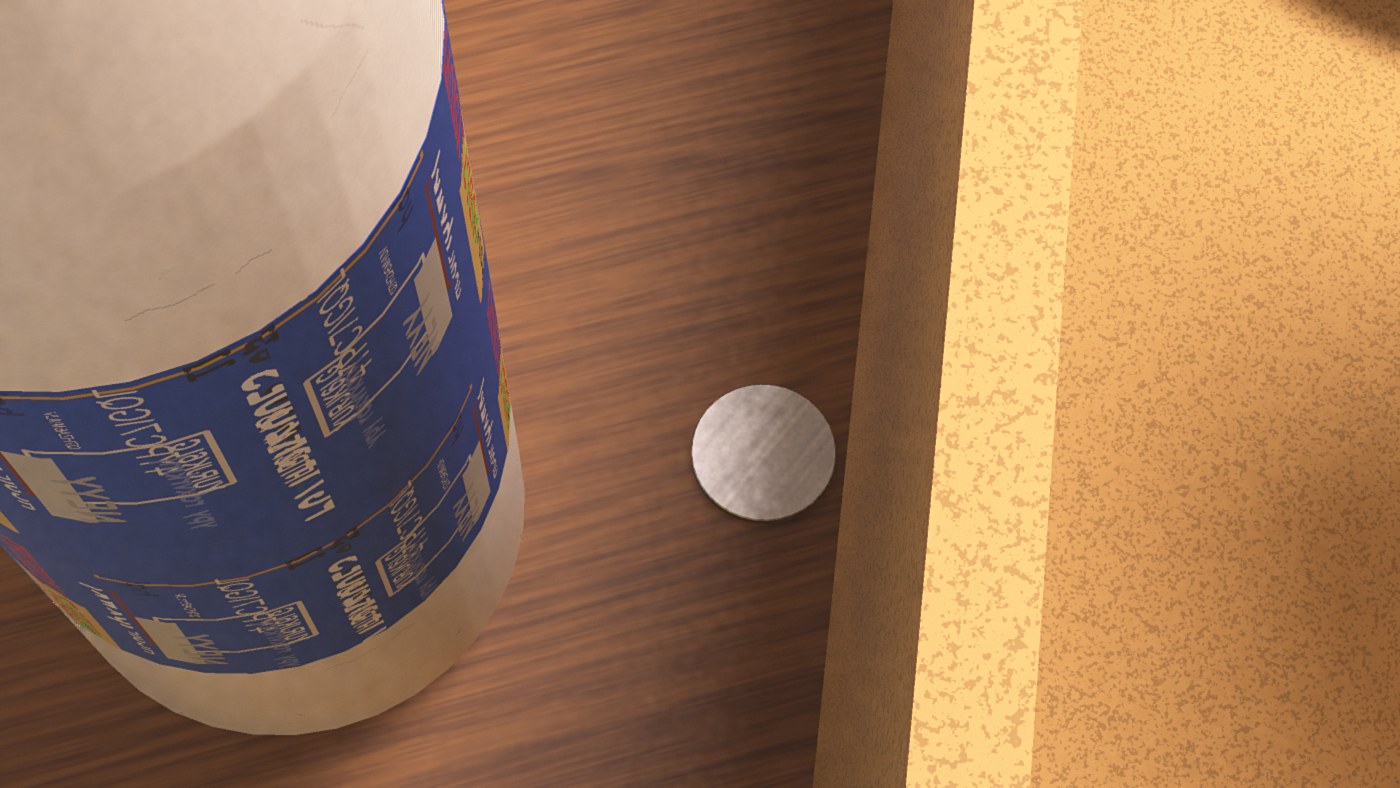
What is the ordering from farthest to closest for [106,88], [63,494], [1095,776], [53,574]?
[1095,776], [53,574], [63,494], [106,88]

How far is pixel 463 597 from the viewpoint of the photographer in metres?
0.34

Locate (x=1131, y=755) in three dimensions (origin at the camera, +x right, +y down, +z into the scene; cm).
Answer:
(6.8, 5.7, 35.3)

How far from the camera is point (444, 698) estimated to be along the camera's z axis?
357mm

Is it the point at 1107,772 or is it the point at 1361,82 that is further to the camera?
the point at 1361,82

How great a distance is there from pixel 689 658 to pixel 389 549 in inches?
3.16

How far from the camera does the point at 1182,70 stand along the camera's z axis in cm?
39.7

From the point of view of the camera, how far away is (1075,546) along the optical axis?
0.36 meters

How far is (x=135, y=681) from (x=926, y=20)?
160 millimetres

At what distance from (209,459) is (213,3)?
0.07m

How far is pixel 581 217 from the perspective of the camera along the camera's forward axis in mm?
388

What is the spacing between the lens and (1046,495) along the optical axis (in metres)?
0.19

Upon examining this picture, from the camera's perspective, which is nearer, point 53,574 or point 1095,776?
point 53,574

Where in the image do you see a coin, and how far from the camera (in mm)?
(763, 453), 371 mm

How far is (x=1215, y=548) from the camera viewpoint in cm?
36.5

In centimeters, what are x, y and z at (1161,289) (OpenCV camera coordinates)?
(7.8, -1.8, 38.2)

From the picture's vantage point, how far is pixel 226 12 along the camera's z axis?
179mm
